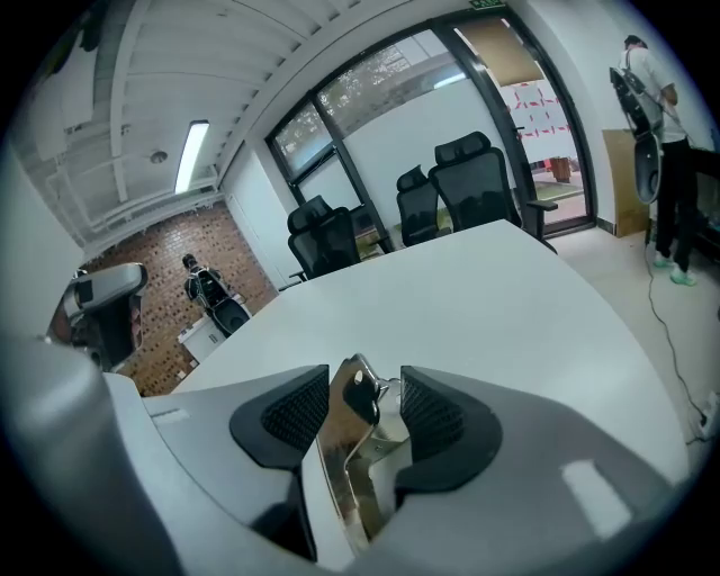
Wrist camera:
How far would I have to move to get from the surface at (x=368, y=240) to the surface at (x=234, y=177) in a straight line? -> 2.41m
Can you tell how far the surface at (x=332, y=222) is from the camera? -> 1.04m
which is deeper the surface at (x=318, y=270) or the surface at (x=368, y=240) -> the surface at (x=368, y=240)
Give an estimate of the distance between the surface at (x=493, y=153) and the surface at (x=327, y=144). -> 1.76m
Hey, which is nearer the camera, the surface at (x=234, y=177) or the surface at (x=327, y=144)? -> the surface at (x=327, y=144)
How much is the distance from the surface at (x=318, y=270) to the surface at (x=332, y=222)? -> 0.34m
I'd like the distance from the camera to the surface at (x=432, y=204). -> 1.24m
